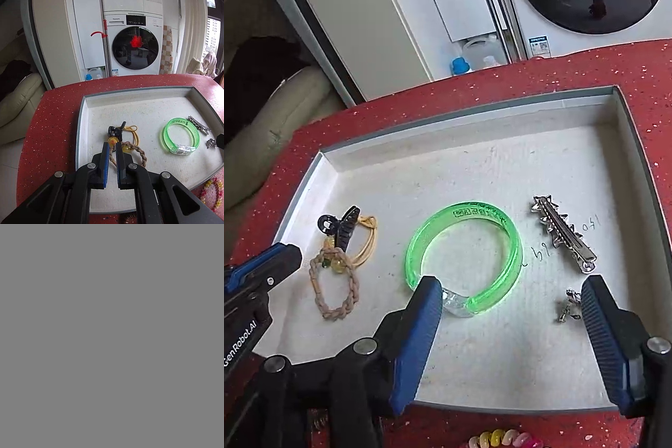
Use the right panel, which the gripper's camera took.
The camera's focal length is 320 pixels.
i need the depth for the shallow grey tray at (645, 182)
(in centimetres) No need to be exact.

About 16 cm

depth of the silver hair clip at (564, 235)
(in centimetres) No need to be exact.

About 18 cm

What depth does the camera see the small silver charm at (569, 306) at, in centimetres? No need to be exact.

About 16 cm

